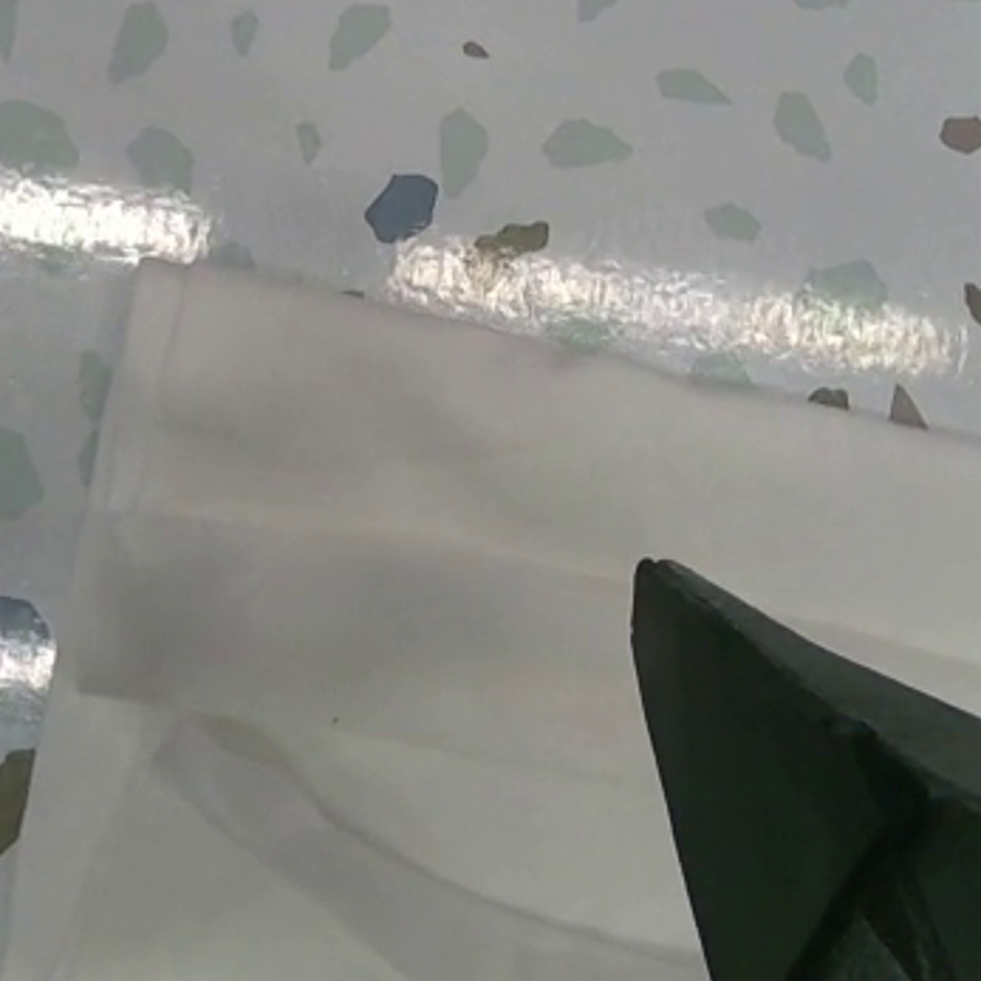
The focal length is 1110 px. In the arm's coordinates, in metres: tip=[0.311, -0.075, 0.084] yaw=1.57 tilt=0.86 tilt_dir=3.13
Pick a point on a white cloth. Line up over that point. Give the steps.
White cloth: pixel (346, 824)
Spot straight below the gripper: (317, 529)
Gap right in the image ~ 0.006 m
Gap up in the image ~ -0.059 m
Image right, in the arm's axes = (cos(yaw), sin(yaw)) = (cos(1.57), sin(1.57)) = (0.001, 1.000)
Image up, in the arm's axes = (-sin(yaw), cos(yaw)) = (-1.000, 0.001)
Move = gap right * image right + gap up * image up = 0.006 * (0.001, 1.000) + (-0.059) * (-1.000, 0.001) = (0.059, 0.006) m
Goal = tip + move = (0.311, -0.075) + (0.059, 0.006) = (0.370, -0.069) m
Length of the move = sqrt(0.059**2 + 0.006**2) = 0.059 m
Lined up already (within 0.02 m)? 0.059 >= 0.02, so no
